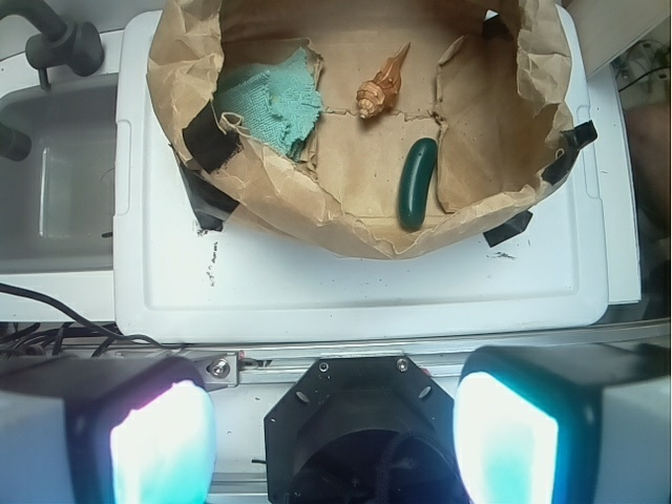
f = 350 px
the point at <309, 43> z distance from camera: 0.274 meters.
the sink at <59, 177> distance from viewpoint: 0.357 meters.
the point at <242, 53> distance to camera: 0.285 meters.
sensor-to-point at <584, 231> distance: 0.276 meters.
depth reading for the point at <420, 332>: 0.275 meters.
